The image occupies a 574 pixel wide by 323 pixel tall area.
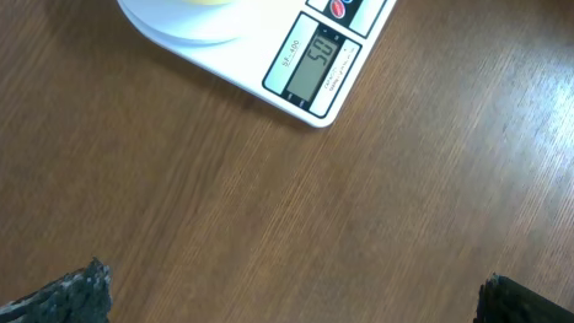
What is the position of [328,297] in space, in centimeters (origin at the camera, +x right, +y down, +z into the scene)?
(3.3, 10.5, 31.0)

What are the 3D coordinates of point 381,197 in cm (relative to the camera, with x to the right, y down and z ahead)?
(7.5, 2.8, 31.5)

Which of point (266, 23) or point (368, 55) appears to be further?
point (368, 55)

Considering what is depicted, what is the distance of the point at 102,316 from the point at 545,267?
1.084 ft

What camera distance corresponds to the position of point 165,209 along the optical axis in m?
0.318

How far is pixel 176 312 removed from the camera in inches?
12.25

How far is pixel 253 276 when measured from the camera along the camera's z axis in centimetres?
31.2

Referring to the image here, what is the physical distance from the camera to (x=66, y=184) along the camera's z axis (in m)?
0.321

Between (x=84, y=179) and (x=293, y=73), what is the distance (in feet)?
0.610

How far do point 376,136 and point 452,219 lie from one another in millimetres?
89

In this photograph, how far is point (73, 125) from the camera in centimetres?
32.6

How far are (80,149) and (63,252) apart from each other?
82 mm

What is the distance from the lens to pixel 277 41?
30.5cm

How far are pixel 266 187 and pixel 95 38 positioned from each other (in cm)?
18.8

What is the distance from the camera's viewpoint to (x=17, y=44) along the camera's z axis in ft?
1.092

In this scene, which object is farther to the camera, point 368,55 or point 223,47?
point 368,55

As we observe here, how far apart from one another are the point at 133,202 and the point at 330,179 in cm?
15.6

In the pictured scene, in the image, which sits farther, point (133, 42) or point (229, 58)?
point (133, 42)

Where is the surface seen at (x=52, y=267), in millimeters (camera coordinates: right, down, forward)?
(-182, 82, 316)

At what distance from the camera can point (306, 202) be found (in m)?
0.316

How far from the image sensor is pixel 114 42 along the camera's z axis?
13.03 inches
